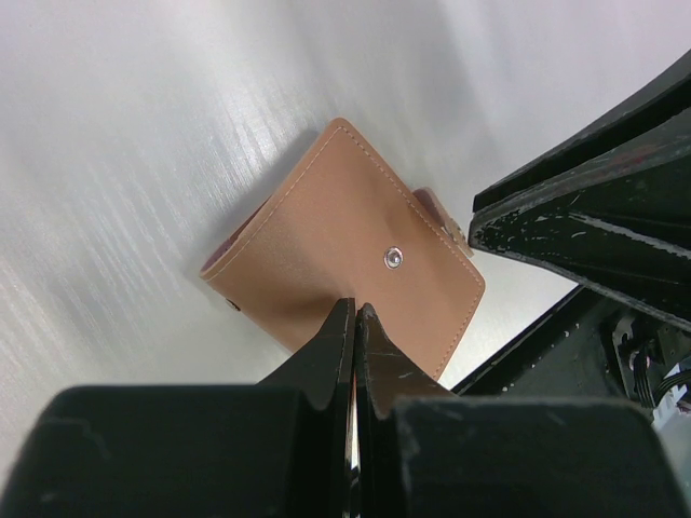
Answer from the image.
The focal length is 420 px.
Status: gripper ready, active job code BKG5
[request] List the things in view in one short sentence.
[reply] A brown wallet-like item with a metal snap lies on a pale shiny surface, with black gripper parts in front and some dark equipment and cables at the lower right.
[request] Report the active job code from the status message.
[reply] BKG5
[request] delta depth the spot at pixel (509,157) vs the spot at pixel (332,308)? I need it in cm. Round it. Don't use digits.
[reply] seven centimetres
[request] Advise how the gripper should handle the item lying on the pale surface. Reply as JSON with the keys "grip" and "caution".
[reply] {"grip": "pinch it gently across two opposite edges", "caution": "avoid pulling on the flap or snap so it doesn't come open"}
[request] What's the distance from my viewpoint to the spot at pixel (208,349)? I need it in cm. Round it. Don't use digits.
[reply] fifteen centimetres
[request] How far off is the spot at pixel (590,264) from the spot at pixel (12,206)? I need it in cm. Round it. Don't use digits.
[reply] eighteen centimetres
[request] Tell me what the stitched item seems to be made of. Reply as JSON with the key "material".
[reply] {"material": "leather or imitation leather, with a metal snap"}
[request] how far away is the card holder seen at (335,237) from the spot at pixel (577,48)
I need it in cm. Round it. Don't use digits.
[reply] nineteen centimetres
